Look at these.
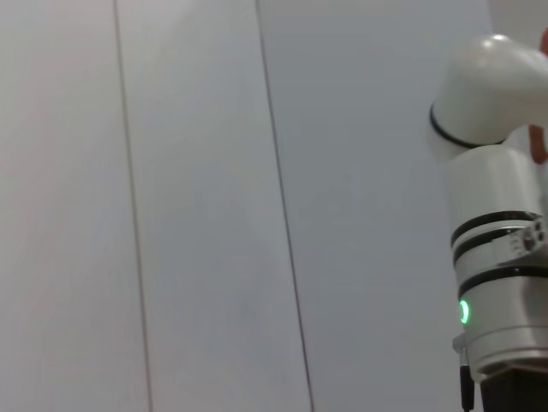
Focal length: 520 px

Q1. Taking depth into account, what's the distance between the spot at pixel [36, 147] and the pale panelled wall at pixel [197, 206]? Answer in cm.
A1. 22.9 cm

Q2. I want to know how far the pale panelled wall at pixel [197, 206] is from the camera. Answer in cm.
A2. 63.0 cm

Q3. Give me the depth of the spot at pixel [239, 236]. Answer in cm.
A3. 70.6 cm

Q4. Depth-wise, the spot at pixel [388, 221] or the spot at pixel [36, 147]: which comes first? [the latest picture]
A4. the spot at pixel [36, 147]

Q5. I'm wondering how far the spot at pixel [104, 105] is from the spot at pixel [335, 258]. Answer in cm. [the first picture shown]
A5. 43.1 cm

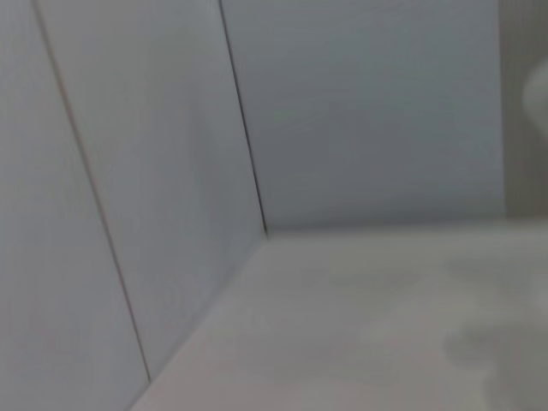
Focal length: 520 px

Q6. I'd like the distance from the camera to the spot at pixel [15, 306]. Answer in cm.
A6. 36.5 cm

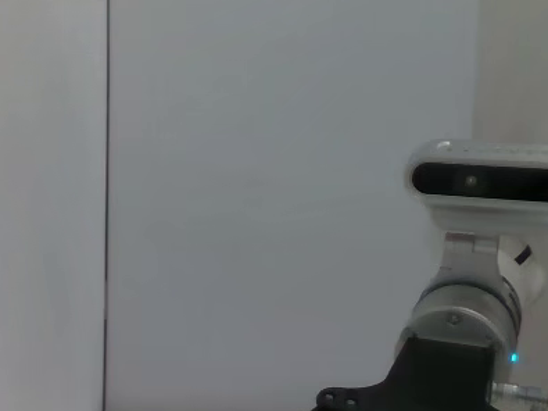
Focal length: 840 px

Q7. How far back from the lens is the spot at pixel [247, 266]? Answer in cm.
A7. 83.9 cm

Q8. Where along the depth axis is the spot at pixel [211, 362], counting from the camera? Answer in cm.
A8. 84.6 cm

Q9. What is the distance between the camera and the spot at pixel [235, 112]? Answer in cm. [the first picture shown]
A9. 76.8 cm

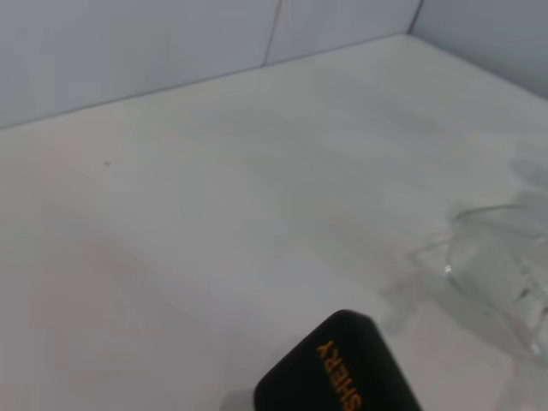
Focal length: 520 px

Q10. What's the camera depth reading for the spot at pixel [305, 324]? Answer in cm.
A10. 32.1 cm

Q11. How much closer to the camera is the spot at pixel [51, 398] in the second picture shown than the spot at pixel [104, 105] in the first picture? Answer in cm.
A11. 11.6 cm

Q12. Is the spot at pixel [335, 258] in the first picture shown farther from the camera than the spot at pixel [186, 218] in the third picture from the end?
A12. yes

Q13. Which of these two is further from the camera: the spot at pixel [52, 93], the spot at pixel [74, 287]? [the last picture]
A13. the spot at pixel [52, 93]

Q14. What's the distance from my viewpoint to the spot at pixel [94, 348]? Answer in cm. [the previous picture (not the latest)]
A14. 83.6 cm

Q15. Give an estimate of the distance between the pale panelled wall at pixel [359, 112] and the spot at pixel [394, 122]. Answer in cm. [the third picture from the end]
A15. 5.1 cm

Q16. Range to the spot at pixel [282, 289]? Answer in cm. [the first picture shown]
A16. 78.6 cm

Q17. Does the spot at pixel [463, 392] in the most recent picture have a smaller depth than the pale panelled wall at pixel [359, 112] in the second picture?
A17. yes

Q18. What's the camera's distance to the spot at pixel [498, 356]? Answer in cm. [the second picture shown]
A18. 49.0 cm

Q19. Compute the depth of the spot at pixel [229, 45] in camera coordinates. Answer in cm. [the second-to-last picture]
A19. 83.6 cm

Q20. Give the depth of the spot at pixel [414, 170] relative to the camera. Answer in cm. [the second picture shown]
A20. 74.8 cm

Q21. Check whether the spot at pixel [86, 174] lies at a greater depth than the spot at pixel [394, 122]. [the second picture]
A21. no

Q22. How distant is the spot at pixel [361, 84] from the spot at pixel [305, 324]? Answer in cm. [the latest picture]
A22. 37.6 cm

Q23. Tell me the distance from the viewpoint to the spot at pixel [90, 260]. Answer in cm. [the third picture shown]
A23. 82.3 cm

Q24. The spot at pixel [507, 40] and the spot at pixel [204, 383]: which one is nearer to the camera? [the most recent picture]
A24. the spot at pixel [204, 383]

